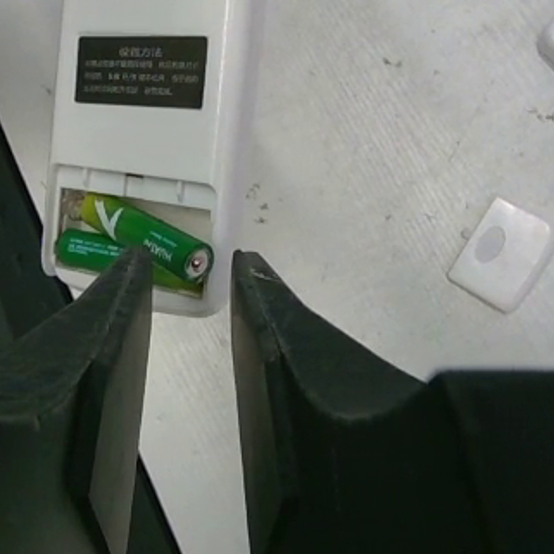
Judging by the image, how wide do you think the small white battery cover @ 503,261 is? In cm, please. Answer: Close to 3.5 centimetres.
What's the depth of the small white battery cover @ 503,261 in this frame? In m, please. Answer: Roughly 0.325 metres.
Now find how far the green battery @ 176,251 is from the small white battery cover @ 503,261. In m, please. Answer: 0.225 metres
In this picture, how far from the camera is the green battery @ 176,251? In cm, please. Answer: It's about 16.0 centimetres away.
